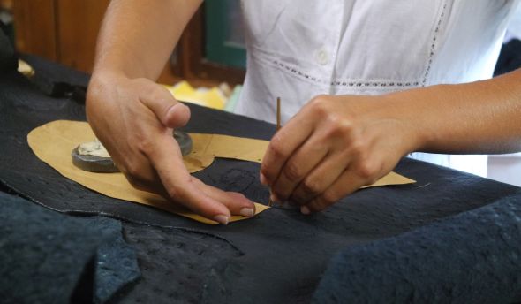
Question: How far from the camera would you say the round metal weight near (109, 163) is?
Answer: Around 38.6in

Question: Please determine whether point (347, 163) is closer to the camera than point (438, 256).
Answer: No

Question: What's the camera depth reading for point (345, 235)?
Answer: Around 34.4in

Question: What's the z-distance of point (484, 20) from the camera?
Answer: Around 43.6in

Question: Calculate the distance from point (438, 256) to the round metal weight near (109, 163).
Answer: Around 15.2in

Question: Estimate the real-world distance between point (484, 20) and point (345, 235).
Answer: Around 14.5in

